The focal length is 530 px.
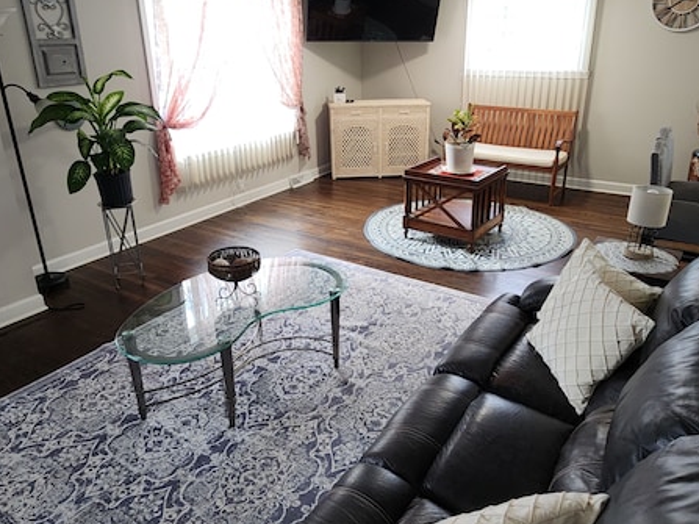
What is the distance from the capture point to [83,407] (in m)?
2.54

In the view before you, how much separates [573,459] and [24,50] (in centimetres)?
385

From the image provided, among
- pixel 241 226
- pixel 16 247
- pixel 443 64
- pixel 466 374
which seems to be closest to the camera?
pixel 466 374

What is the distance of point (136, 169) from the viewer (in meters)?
4.29

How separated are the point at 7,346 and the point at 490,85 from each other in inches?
197

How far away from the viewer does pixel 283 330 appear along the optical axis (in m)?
3.12

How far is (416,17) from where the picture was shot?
570cm

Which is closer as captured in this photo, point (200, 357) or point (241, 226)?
point (200, 357)

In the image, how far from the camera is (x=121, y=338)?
2275mm

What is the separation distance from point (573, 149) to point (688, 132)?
1.04m

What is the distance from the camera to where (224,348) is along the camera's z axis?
2.20 metres

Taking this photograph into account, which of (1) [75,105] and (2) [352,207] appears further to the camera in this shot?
(2) [352,207]

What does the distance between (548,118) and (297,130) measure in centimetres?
267

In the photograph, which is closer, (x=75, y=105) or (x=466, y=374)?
(x=466, y=374)

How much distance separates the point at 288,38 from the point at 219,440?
422 centimetres

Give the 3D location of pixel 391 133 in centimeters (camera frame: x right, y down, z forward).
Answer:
(49, -148, 595)

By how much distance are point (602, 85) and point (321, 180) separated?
3.14 meters

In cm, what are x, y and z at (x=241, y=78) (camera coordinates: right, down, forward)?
(-101, -173, 489)

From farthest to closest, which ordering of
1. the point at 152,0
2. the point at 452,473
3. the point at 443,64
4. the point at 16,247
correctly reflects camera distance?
the point at 443,64 > the point at 152,0 > the point at 16,247 > the point at 452,473

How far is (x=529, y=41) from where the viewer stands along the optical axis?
5.34 m

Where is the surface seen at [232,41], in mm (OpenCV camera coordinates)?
(-1058, -1998, 4674)

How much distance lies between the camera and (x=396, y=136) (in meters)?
5.98

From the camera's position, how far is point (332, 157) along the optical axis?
6.01 metres
